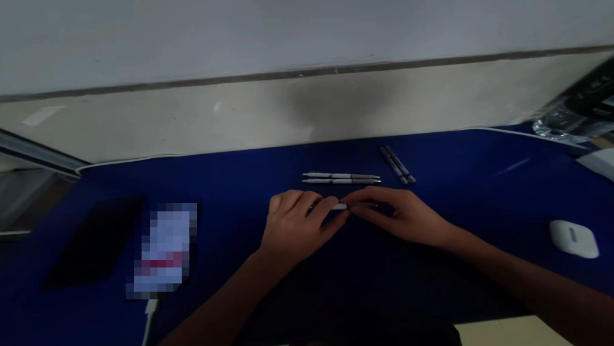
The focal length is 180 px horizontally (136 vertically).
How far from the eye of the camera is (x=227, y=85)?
0.965 ft

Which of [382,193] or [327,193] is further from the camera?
[327,193]

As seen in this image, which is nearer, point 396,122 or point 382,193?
point 382,193

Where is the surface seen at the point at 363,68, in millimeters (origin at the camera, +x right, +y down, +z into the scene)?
(87, -210, 263)

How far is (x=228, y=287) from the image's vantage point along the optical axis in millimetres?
242

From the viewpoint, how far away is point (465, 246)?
19.2cm

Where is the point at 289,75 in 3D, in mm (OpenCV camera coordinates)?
(-25, -194, 276)

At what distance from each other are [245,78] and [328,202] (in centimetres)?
26.9

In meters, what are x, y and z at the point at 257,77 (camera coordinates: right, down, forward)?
(-0.072, -0.189, 0.283)

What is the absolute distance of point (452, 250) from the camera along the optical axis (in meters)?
0.20

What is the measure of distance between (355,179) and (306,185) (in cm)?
9.3

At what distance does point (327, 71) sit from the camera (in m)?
0.27

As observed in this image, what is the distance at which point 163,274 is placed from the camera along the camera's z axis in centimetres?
32.1

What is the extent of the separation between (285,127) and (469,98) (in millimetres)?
366

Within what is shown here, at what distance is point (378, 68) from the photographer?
0.26 metres

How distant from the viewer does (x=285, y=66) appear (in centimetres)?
26.8

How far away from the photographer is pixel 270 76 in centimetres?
28.0

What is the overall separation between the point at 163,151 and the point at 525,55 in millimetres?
698

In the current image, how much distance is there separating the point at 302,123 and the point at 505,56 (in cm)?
35.7

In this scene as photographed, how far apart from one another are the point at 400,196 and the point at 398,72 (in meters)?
0.25
